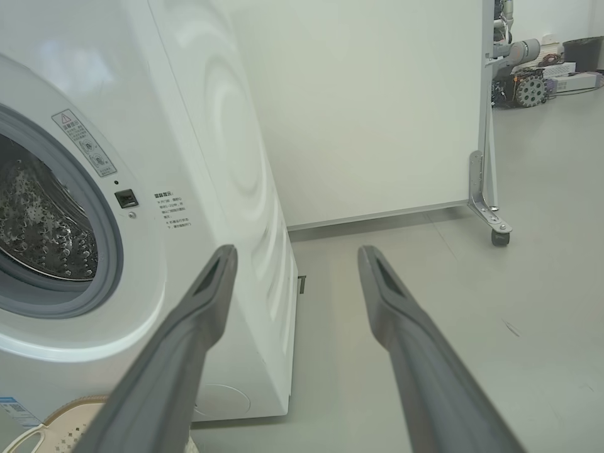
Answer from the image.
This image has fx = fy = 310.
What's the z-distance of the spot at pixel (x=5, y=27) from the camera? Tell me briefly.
The depth of the spot at pixel (x=5, y=27) is 27.2 centimeters.

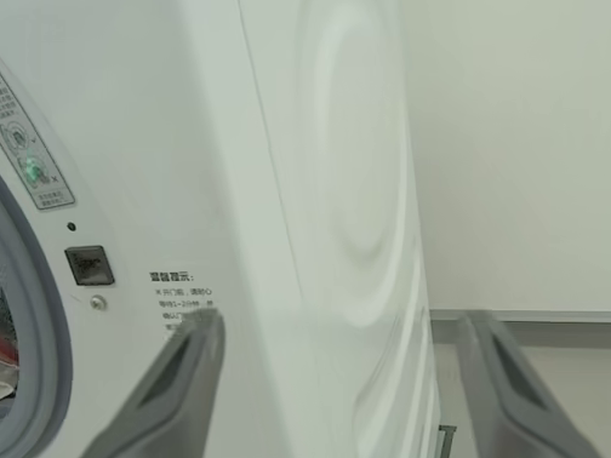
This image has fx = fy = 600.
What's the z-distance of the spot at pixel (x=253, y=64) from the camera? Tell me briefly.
The depth of the spot at pixel (x=253, y=64) is 28.6 centimeters.

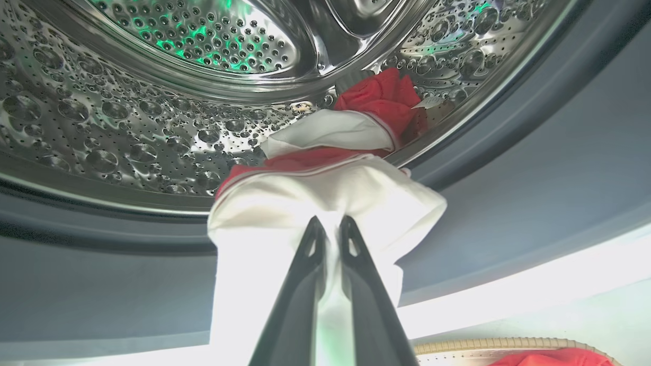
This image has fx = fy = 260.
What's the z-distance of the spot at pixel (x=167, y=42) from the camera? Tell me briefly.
The depth of the spot at pixel (x=167, y=42) is 35.2 centimeters.

